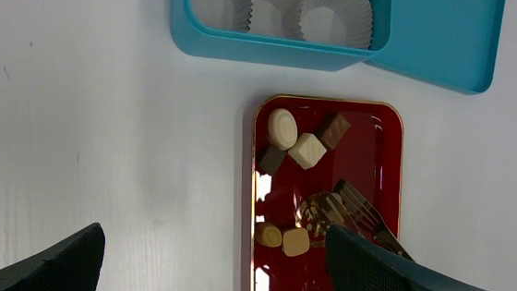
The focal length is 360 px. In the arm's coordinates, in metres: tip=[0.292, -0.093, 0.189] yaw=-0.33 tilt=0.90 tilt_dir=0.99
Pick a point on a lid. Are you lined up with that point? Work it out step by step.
Lid: at (448, 8)
Spot straight below the gripper: (155, 207)
Gap right in the picture ≈ 0.322 m
Gap up in the picture ≈ 0.217 m
Picture right, in the arm's axes = (cos(yaw), sin(yaw)) = (cos(-0.33), sin(-0.33)) = (0.946, -0.324)
Picture up, in the arm's axes = (-sin(yaw), cos(yaw)) = (0.324, 0.946)
Move = gap right × picture right + gap up × picture up = 0.322 × (0.946, -0.324) + 0.217 × (0.324, 0.946) = (0.375, 0.101) m
Goal = tip + move = (0.292, -0.093) + (0.375, 0.101) = (0.667, 0.008) m
Distance to move = √(0.375² + 0.101²) = 0.388 m
Lined up (within 0.02 m)? 0.388 ≥ 0.02, so no
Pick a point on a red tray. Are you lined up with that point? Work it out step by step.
Red tray: at (366, 158)
Spot straight below the gripper: (155, 207)
Gap right in the picture ≈ 0.217 m
Gap up in the picture ≈ 0.048 m
Picture right, in the arm's axes = (cos(yaw), sin(yaw)) = (cos(-0.33), sin(-0.33)) = (0.946, -0.324)
Picture up, in the arm's axes = (-sin(yaw), cos(yaw)) = (0.324, 0.946)
Move = gap right × picture right + gap up × picture up = 0.217 × (0.946, -0.324) + 0.048 × (0.324, 0.946) = (0.221, -0.025) m
Goal = tip + move = (0.292, -0.093) + (0.221, -0.025) = (0.513, -0.118) m
Distance to move = √(0.221² + (-0.025)²) = 0.222 m
Lined up (within 0.02 m)? 0.222 ≥ 0.02, so no
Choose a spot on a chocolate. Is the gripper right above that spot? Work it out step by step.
Chocolate: at (333, 128)
Spot straight below the gripper: (155, 207)
Gap right in the picture ≈ 0.166 m
Gap up in the picture ≈ 0.074 m
Picture right, in the arm's axes = (cos(yaw), sin(yaw)) = (cos(-0.33), sin(-0.33)) = (0.946, -0.324)
Picture up, in the arm's axes = (-sin(yaw), cos(yaw)) = (0.324, 0.946)
Move = gap right × picture right + gap up × picture up = 0.166 × (0.946, -0.324) + 0.074 × (0.324, 0.946) = (0.181, 0.016) m
Goal = tip + move = (0.292, -0.093) + (0.181, 0.016) = (0.473, -0.077) m
Distance to move = √(0.181² + 0.016²) = 0.182 m
Lined up (within 0.02 m)? 0.182 ≥ 0.02, so no
